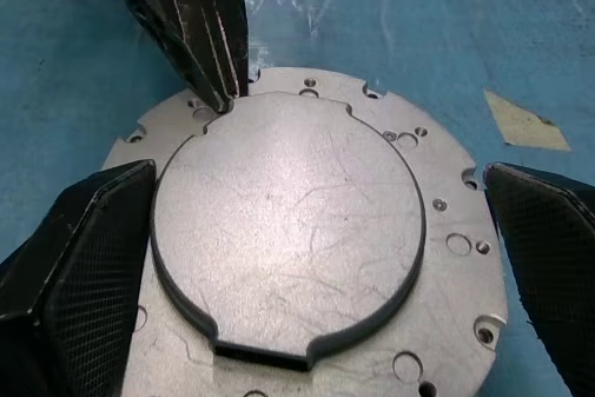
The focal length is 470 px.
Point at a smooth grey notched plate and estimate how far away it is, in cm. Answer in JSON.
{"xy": [292, 217], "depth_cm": 8.9}
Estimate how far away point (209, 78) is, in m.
0.114
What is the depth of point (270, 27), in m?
0.190
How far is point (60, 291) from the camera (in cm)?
6.1
